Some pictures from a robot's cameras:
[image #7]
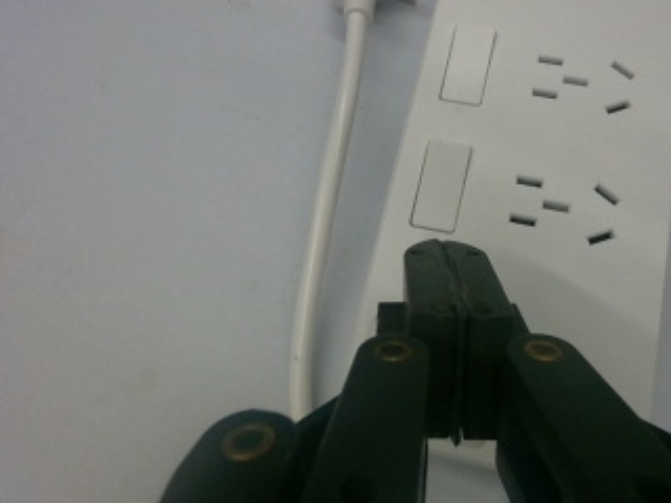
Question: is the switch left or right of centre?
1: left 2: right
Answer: 2

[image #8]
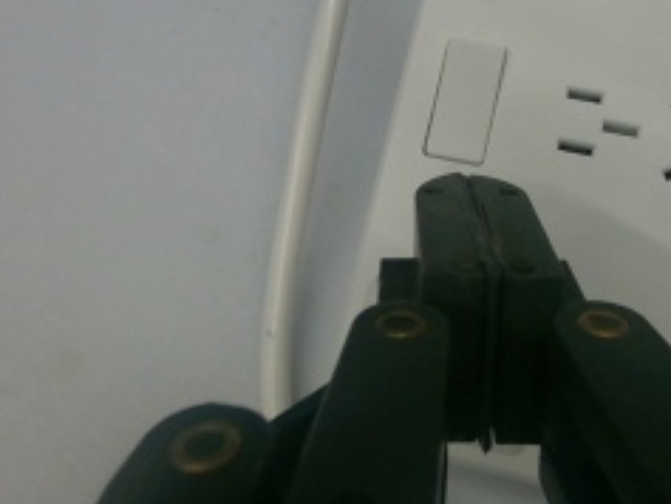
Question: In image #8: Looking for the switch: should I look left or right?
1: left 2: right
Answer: 2

